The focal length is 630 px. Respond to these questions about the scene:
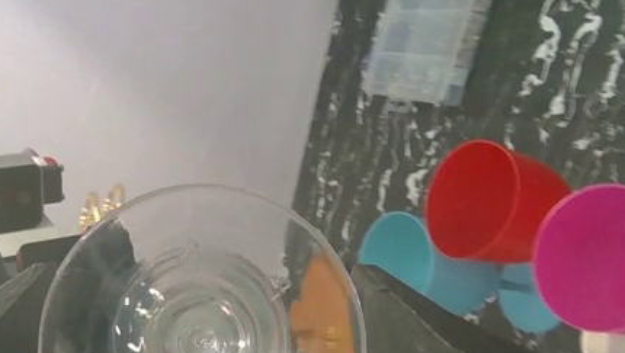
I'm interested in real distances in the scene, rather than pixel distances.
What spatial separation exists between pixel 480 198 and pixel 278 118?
56.3 centimetres

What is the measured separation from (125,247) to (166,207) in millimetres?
12

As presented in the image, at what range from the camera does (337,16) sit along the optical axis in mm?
976

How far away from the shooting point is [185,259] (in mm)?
133

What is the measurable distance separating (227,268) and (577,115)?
0.537 metres

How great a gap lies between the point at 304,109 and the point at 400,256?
489 mm

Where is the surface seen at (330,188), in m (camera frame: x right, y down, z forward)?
(0.022, 0.017, 0.897)

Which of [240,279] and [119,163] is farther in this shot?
[119,163]

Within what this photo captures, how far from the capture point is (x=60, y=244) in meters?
0.335

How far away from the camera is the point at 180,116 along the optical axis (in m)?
0.934

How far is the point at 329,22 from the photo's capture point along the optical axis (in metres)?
0.995

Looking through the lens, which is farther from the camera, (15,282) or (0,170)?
(0,170)

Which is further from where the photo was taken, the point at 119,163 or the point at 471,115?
the point at 119,163

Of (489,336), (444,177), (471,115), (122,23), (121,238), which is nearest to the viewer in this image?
(489,336)

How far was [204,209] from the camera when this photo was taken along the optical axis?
0.134 metres

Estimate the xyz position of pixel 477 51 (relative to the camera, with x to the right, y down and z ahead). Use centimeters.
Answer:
(17.5, -13.5, 72.1)

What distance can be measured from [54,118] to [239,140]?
11.27 inches

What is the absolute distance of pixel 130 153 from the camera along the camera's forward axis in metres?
0.899

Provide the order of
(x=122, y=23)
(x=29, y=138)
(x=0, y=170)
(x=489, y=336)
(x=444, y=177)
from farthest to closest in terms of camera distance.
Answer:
(x=122, y=23) → (x=29, y=138) → (x=444, y=177) → (x=0, y=170) → (x=489, y=336)

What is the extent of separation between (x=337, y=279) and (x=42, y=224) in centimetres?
27.7

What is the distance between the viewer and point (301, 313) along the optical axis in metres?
0.134

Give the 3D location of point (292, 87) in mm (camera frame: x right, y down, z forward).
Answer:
(-35, -142, 1026)

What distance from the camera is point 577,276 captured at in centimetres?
40.6
